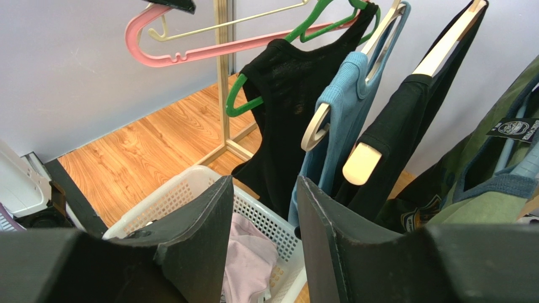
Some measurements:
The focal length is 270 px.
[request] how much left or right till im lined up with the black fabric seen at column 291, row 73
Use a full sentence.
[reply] The left/right gap between the gripper fingers and the black fabric seen at column 291, row 73 measures 3.2 cm right.
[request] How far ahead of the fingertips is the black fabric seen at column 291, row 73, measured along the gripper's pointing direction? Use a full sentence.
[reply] For the fingertips to be even with the black fabric seen at column 291, row 73, the arm must advance 21.6 cm.
